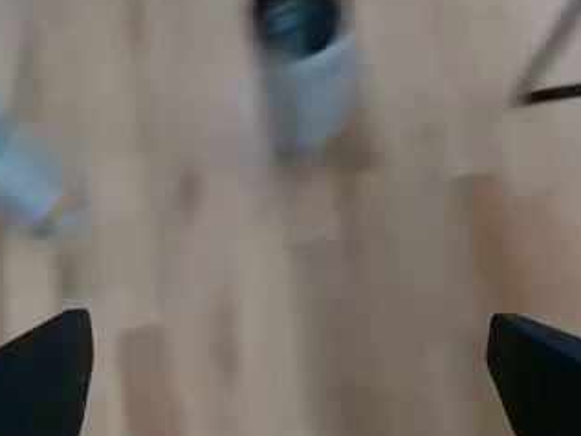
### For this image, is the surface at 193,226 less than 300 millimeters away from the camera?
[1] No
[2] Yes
1

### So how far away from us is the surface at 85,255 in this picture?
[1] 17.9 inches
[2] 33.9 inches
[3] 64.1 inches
1

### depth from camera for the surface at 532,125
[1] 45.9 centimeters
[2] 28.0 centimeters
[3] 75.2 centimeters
1

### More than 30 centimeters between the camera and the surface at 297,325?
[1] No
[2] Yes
2

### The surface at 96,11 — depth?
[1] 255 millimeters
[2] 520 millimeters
2

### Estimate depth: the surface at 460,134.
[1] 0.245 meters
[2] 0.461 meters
2

